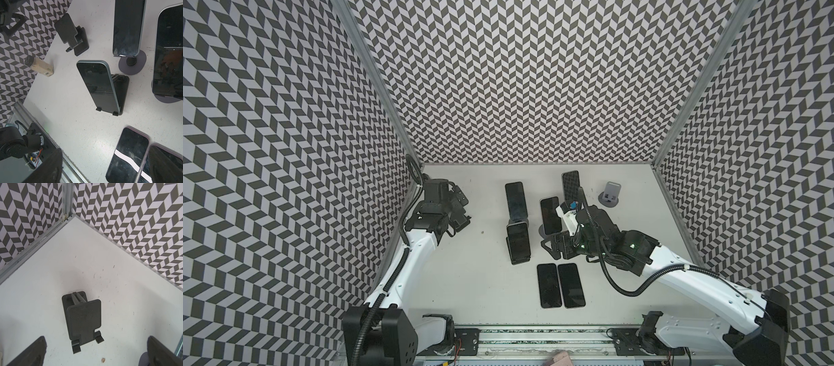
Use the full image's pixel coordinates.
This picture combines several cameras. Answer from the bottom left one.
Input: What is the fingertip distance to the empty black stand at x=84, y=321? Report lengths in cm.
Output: Approximately 12 cm.
